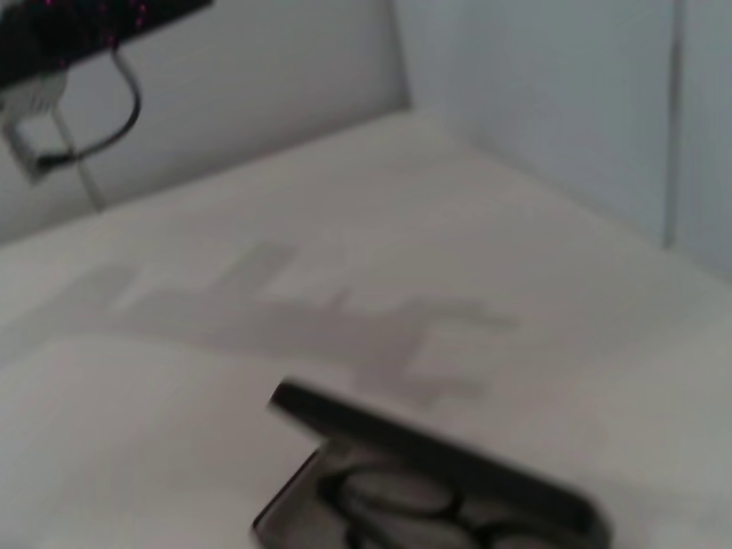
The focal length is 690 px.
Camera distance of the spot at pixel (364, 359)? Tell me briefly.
479 mm or so.
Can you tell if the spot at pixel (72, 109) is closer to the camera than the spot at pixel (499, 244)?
no
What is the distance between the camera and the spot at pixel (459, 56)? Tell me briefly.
I'd estimate 658 mm.
